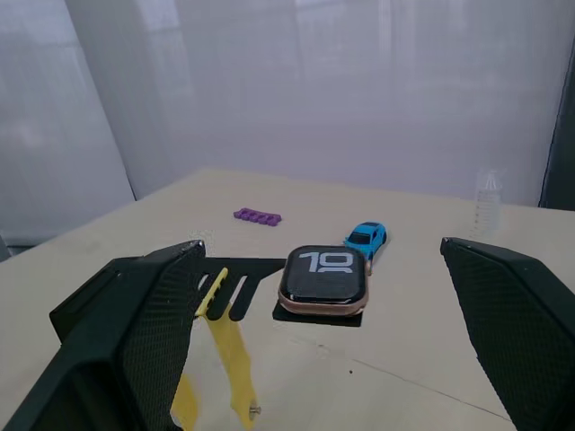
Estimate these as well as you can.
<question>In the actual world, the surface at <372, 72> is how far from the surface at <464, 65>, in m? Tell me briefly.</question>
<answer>A string stretched from the surface at <372, 72> to the surface at <464, 65> would measure 0.187 meters.</answer>
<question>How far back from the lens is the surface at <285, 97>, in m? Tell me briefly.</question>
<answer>Relative to the camera, the surface at <285, 97> sits at a depth of 0.906 meters.</answer>
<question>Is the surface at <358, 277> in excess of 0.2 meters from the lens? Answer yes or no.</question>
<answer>no</answer>
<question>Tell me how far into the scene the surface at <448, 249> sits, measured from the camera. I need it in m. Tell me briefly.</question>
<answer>The z-distance from the camera to the surface at <448, 249> is 0.103 meters.</answer>
